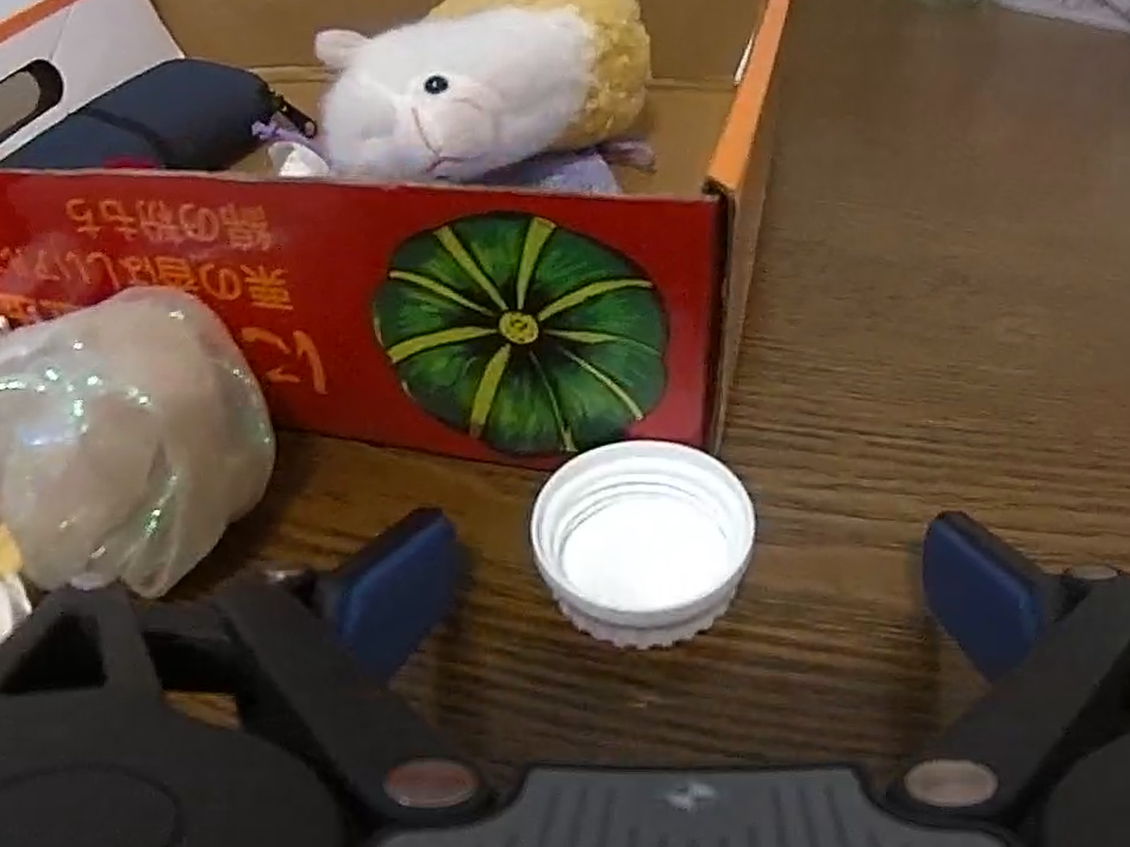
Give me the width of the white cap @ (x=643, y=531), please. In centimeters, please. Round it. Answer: 4 cm.
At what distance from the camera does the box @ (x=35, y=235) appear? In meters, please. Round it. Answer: 0.17 m.
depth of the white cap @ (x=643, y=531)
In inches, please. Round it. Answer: 6 in.
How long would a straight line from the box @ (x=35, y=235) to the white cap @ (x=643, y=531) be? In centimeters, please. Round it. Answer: 16 cm.
